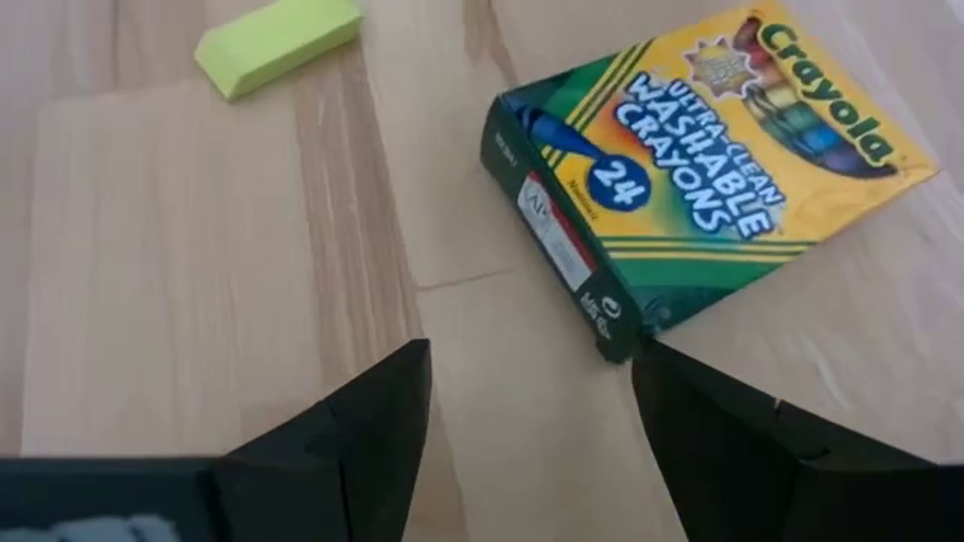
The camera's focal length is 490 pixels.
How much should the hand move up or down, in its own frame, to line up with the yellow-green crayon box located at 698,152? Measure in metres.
up by 0.041
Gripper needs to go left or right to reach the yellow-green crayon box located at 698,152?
right
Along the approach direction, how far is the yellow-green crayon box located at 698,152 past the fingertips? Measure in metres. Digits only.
0.032
